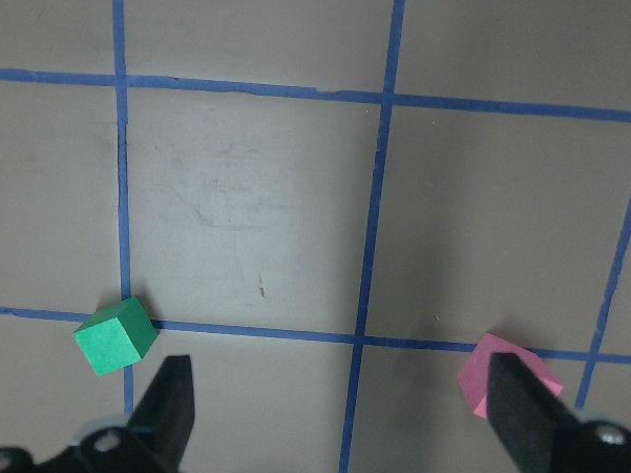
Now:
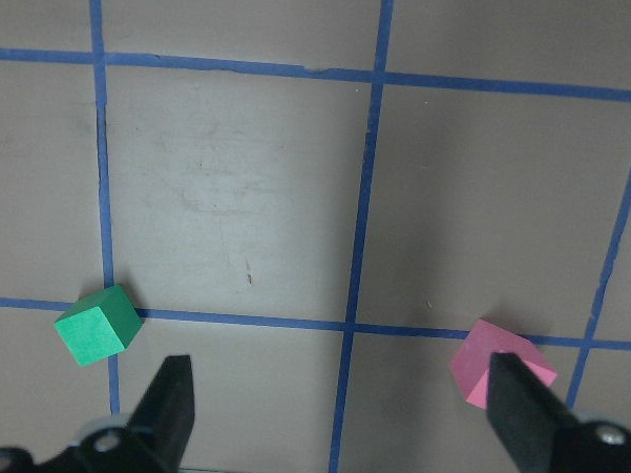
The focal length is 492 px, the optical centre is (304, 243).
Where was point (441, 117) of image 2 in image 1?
[448, 136]
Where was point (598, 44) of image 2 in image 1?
[600, 67]
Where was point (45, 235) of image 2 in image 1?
[66, 249]
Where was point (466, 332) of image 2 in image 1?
[473, 345]
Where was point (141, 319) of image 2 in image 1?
[156, 330]
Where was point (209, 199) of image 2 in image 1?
[224, 214]
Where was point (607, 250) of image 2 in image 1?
[611, 266]
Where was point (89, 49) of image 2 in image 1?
[112, 72]
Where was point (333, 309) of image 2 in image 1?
[343, 322]
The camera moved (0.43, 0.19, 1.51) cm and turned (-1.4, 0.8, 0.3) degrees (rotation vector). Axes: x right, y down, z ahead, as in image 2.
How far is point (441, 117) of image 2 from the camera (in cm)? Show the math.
In image 1: (448, 136)
Lens distortion: small
Without the rotation = (448, 136) rotated by (1.4, -0.8, -0.3) degrees = (441, 123)
Shift in y = 123 - 117 = 6 px, too small to triangulate
Estimated depth ≈ 42.8 cm
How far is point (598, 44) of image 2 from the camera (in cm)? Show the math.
In image 1: (600, 67)
Lens distortion: small
Without the rotation = (600, 67) rotated by (1.4, -0.8, -0.3) degrees = (592, 53)
Shift in y = 53 - 44 = 9 px, too small to triangulate
Estimated depth ≈ 40.8 cm
